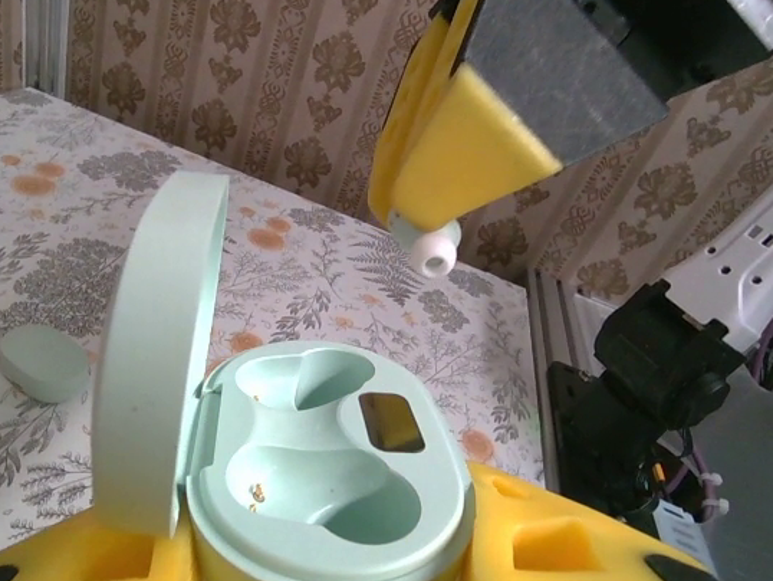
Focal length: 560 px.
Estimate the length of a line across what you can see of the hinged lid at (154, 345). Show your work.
True size: about 4.6 cm
Opposite edges: (122, 525), (187, 171)
Size in the image = sqrt((187 - 122)^2 + (525 - 171)^2) = 360 px
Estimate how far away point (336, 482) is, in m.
0.079
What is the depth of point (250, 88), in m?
0.734
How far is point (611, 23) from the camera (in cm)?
13.8
